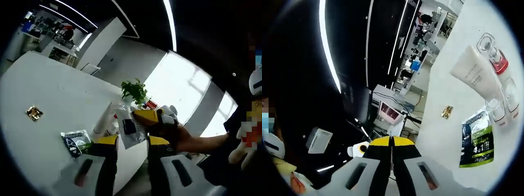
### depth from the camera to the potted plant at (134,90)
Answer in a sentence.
The potted plant at (134,90) has a depth from the camera of 1075 mm.

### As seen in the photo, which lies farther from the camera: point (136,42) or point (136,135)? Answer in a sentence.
Between point (136,42) and point (136,135), the greater distance from the camera belongs to point (136,42).

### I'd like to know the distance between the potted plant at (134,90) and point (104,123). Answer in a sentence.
The 3D distance between the potted plant at (134,90) and point (104,123) comes to 810 mm.

